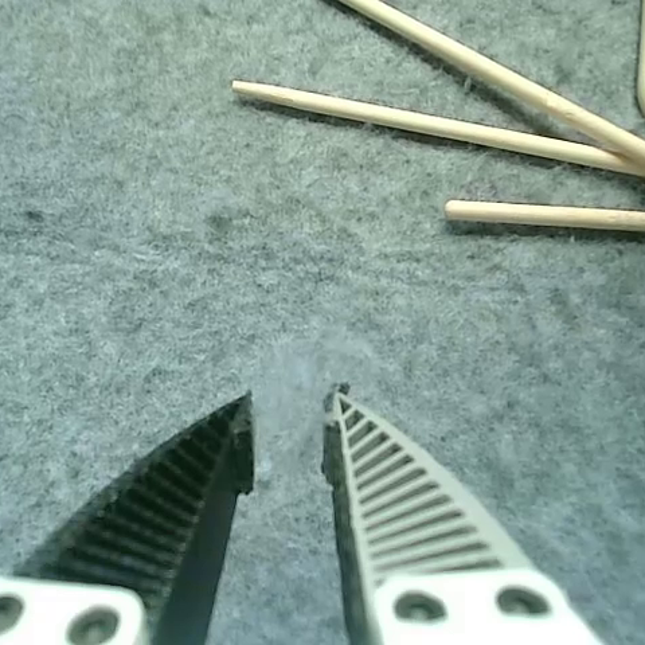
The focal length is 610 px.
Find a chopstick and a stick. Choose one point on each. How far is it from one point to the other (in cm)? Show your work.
Chopstick: pixel (457, 211), depth ≈ 17.7 cm
Stick: pixel (461, 131), depth ≈ 18.4 cm
Difference across the image ≈ 2.6 cm
Depth difference = 18.4 - 17.7 = 0.7 cm
Straight-line distance = sqrt(difference across the image^2 + depth difference^2) = sqrt(2.6^2 + 0.7^2) = 2.7 cm
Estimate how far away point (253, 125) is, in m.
0.198
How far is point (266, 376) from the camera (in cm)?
17.5
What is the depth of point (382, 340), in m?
0.174
